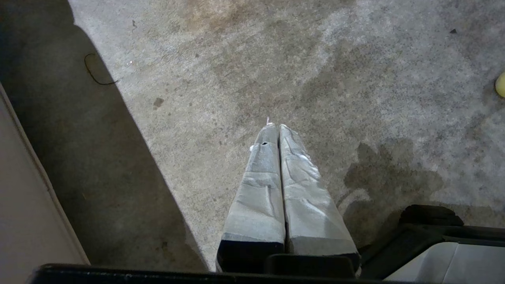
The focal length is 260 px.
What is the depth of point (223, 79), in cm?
58.1
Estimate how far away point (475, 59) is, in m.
0.562
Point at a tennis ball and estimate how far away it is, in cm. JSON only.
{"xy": [500, 81], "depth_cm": 53.5}
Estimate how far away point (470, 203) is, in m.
0.562
